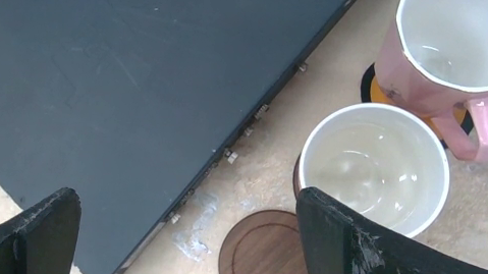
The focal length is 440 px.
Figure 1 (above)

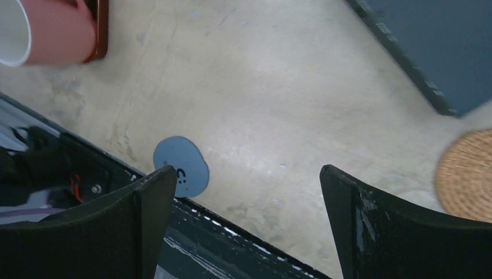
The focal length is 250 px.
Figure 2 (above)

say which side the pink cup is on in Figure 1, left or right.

Right.

